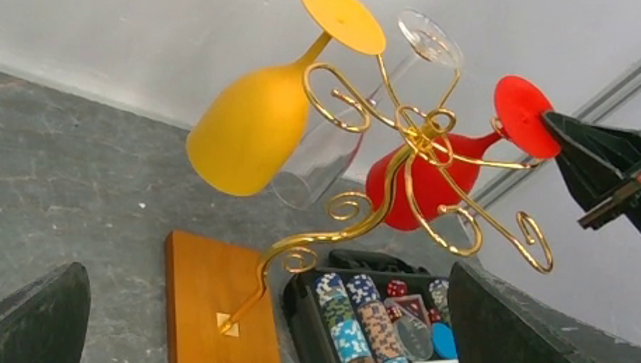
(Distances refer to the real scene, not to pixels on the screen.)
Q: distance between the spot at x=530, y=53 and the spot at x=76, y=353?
88.4 centimeters
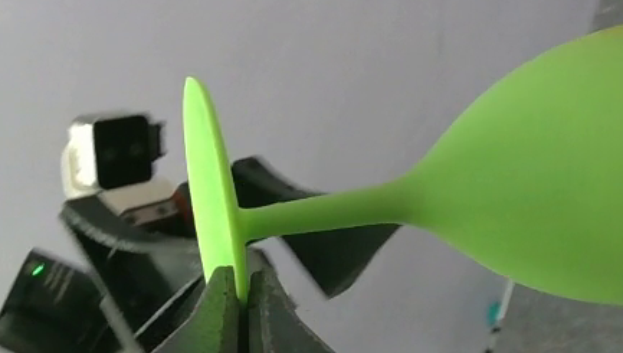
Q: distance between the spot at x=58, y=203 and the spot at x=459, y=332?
54.7 centimeters
